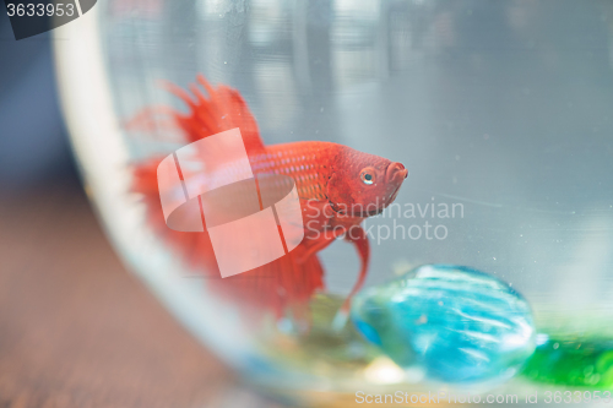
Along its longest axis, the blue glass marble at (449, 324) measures 2.7 centimeters.
